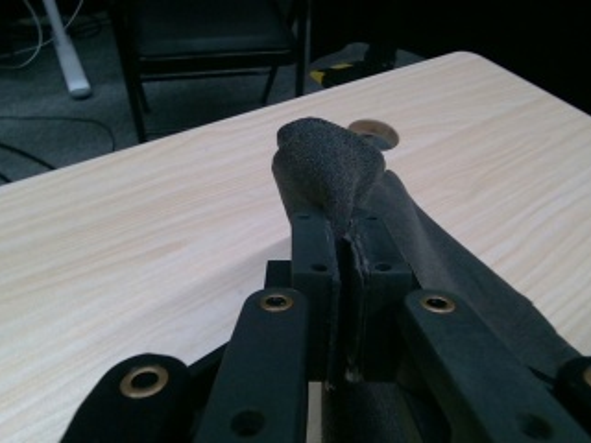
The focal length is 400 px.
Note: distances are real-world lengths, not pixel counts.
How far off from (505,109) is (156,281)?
39.3 cm

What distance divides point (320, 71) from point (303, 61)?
65.9cm

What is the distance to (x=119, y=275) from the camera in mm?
254

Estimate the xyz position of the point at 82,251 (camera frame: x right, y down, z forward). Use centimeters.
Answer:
(-14.0, 2.0, 26.4)

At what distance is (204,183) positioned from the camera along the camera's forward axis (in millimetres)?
316

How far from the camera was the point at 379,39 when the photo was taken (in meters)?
1.381

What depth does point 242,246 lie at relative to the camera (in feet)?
0.912

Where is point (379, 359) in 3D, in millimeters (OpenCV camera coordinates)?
(18, 29, 83)

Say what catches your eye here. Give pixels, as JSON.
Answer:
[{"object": "waistband", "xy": [329, 170]}]

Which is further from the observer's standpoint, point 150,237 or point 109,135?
point 109,135

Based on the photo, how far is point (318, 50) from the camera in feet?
4.793

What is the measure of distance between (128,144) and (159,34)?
1.593 feet

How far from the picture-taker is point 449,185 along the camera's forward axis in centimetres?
33.8

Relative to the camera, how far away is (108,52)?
1.692 meters

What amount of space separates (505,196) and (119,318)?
30.7cm

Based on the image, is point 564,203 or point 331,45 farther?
point 331,45

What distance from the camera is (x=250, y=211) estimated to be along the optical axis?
0.985 ft

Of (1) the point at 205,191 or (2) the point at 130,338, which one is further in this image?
(1) the point at 205,191
